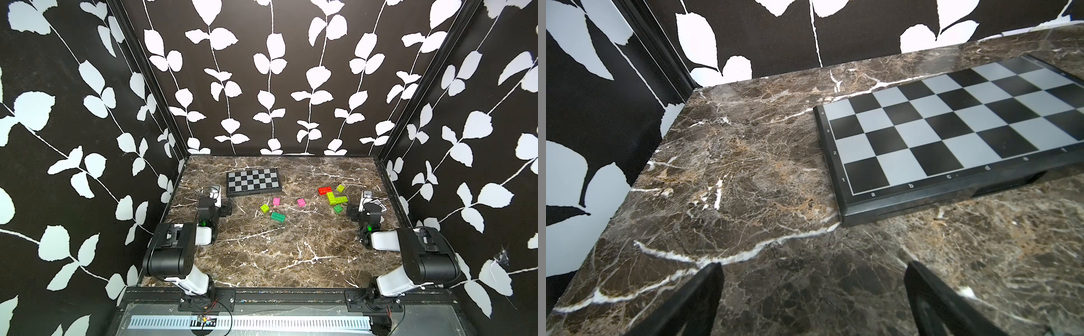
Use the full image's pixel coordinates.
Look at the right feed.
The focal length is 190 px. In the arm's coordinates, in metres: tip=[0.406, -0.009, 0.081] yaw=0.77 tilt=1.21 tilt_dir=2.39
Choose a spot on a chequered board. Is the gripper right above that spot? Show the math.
Chequered board: at (953, 122)
Going straight down, the gripper lands at: (823, 294)
Error right in the picture ≈ 0.140 m
Error up in the picture ≈ 0.126 m
Picture right, in the arm's axes = (cos(yaw), sin(yaw)) = (cos(0.77), sin(0.77)) = (0.718, 0.696)
Picture up, in the arm's axes = (-sin(yaw), cos(yaw)) = (-0.696, 0.718)
Move = error right × picture right + error up × picture up = 0.140 × (0.718, 0.696) + 0.126 × (-0.696, 0.718) = (0.013, 0.188) m
Goal = tip + move = (0.406, -0.009) + (0.013, 0.188) = (0.419, 0.179) m
Length of the move = √(0.013² + 0.188²) = 0.188 m
Lined up (within 0.02 m)? 0.188 ≥ 0.02, so no
